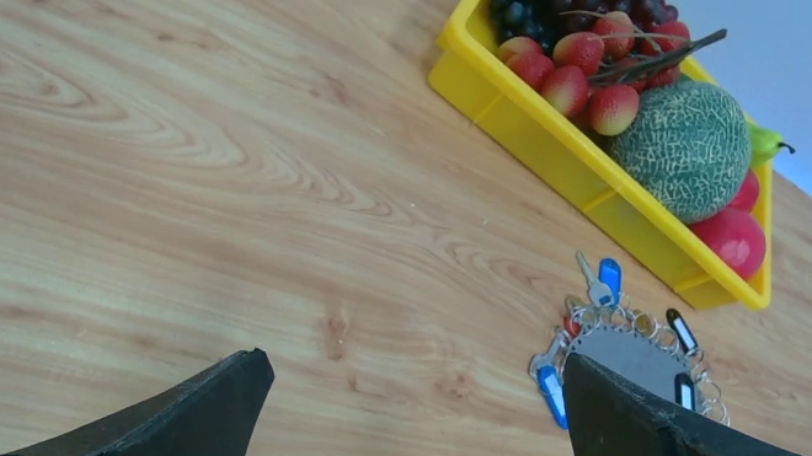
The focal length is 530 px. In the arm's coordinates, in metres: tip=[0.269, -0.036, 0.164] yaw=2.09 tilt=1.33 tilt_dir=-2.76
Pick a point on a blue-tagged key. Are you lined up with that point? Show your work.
Blue-tagged key: at (608, 277)
Where the gripper would land if lowered vertically: (261, 437)
Offset right in the image: about 0.282 m
Offset up in the image: about 0.159 m
Image right, in the arm's axes = (cos(yaw), sin(yaw)) = (cos(2.09), sin(2.09)) = (-0.496, 0.868)
Image up, in the arm's axes = (-sin(yaw), cos(yaw)) = (-0.868, -0.496)
Move = offset right * image right + offset up * image up = 0.282 * (-0.496, 0.868) + 0.159 * (-0.868, -0.496) = (-0.278, 0.166) m
New position = tip + move = (0.269, -0.036) + (-0.278, 0.166) = (-0.009, 0.130) m
Distance to move = sqrt((-0.278)^2 + 0.166^2) = 0.324 m
Lined up (within 0.02 m)? 0.324 >= 0.02, so no
